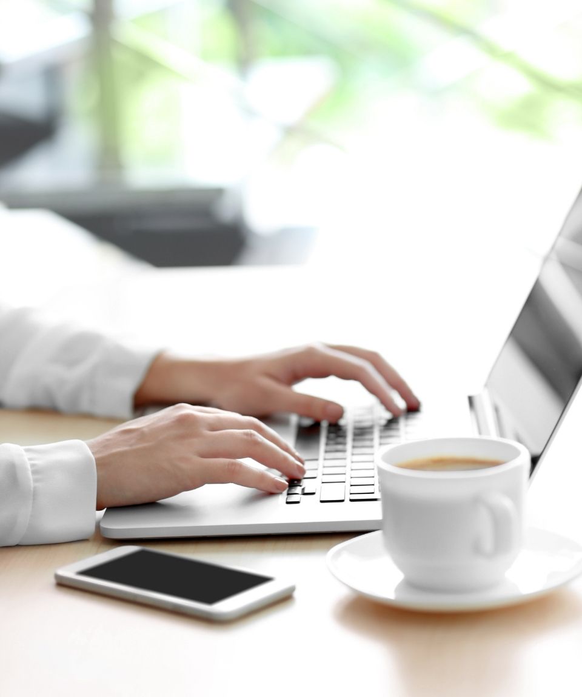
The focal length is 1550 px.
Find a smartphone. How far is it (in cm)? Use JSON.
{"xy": [173, 582], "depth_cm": 86.7}
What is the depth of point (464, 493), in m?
0.802
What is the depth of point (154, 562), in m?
0.896
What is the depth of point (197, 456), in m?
0.980
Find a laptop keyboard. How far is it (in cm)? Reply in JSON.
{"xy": [348, 454], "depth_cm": 107.7}
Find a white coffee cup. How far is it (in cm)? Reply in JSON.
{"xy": [453, 511], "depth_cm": 80.5}
